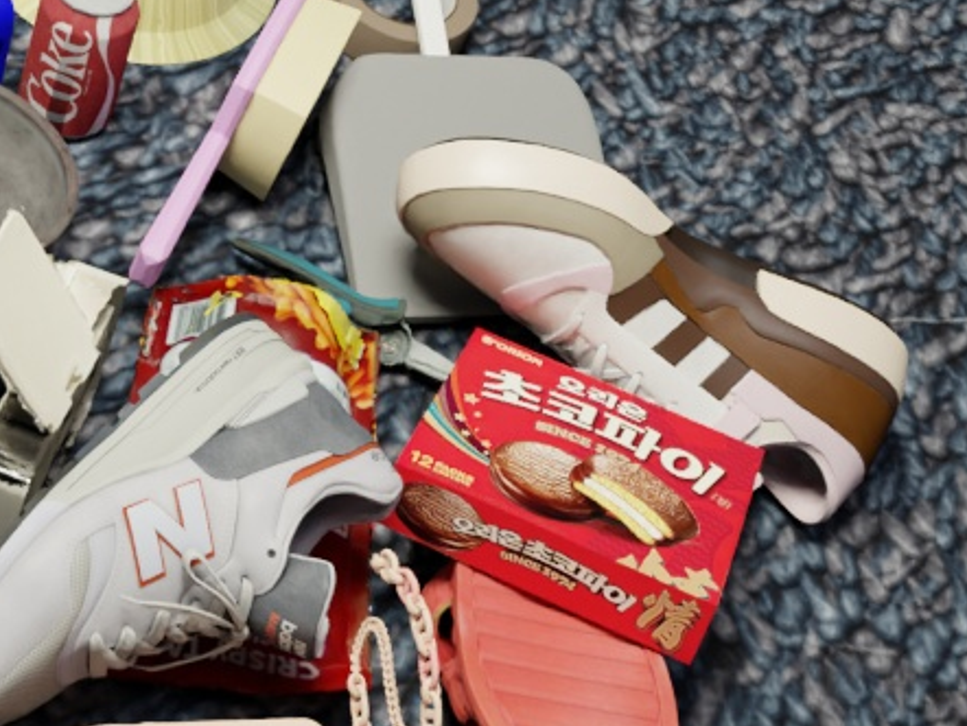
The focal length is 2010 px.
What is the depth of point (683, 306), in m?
0.976
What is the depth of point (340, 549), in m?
0.911
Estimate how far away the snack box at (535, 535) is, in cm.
95.1
